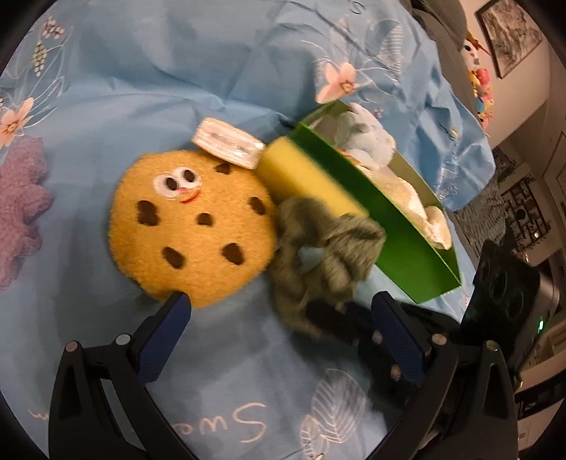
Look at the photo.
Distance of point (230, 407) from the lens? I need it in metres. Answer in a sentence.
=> Relative to the camera, point (230, 407) sits at a depth of 0.100 metres.
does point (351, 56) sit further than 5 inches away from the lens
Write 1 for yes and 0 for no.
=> 1
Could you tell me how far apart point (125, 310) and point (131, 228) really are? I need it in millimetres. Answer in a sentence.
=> The direct distance between point (125, 310) and point (131, 228) works out to 51 millimetres.
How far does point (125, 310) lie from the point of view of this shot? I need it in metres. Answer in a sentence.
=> Point (125, 310) lies at roughly 0.100 metres from the camera.
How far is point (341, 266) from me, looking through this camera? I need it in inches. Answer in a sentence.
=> Point (341, 266) appears at a camera distance of 5.0 inches.
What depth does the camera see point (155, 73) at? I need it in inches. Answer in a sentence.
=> Point (155, 73) appears at a camera distance of 7.2 inches.
